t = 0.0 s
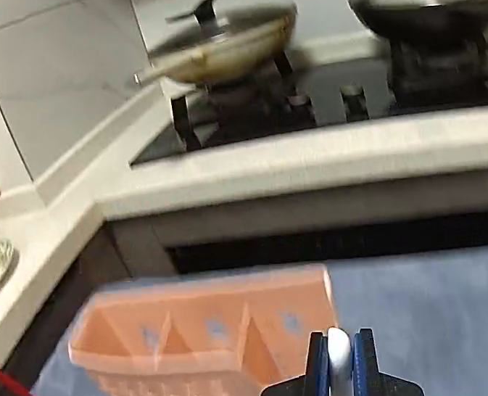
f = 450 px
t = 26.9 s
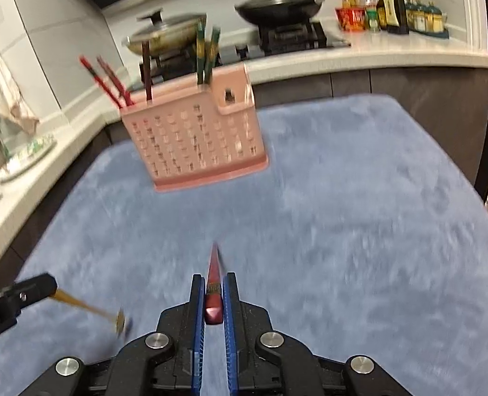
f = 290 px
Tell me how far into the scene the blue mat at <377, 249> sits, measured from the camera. 278 mm.
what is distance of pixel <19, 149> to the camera 824 mm.
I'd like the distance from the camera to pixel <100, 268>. 345 mm.
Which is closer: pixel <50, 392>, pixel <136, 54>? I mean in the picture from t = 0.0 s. Pixel <50, 392>.
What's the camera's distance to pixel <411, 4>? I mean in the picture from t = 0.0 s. 667 mm.
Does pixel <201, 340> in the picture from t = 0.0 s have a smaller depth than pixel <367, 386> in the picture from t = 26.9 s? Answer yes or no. No.
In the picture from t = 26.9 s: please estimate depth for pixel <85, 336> 264 mm.
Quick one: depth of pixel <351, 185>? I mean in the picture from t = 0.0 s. 640 mm.
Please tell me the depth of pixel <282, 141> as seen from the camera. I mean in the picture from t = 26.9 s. 487 mm.
